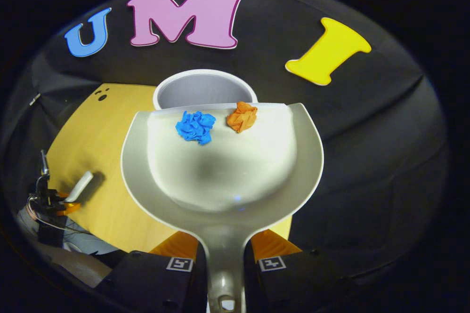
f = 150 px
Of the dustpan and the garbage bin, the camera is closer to the dustpan.
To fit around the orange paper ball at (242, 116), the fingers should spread 3cm.
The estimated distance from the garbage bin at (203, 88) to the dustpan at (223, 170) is 33cm.
